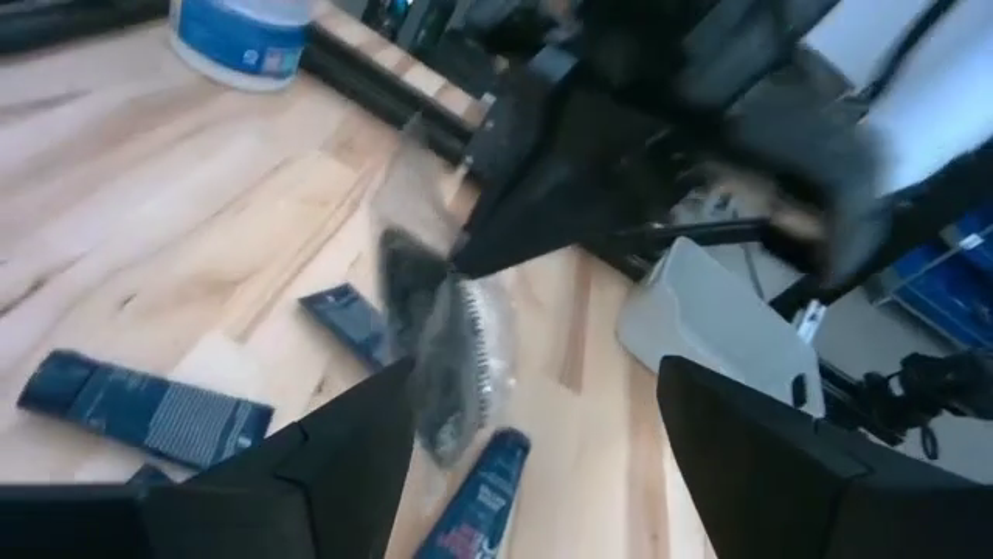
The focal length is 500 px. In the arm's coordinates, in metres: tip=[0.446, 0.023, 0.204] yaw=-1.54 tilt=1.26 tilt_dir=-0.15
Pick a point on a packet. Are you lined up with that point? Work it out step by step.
Packet: pixel (446, 345)
Spot straight below the gripper: below the image
Error right in the image ≈ -0.002 m
Error up in the image ≈ 0.050 m
Image right, in the arm's axes = (cos(yaw), sin(yaw)) = (cos(-1.54), sin(-1.54)) = (0.031, -1.000)
Image up, in the arm's axes = (-sin(yaw), cos(yaw)) = (1.000, 0.031)
Move = error right · image right + error up · image up = -0.002 · (0.031, -1.000) + 0.050 · (1.000, 0.031) = (0.050, 0.004) m
Goal = tip + move = (0.446, 0.023) + (0.050, 0.004) = (0.496, 0.027) m
Length of the move = √(0.050² + 0.004²) = 0.050 m
Lined up (within 0.02 m)? 0.050 ≥ 0.02, so no
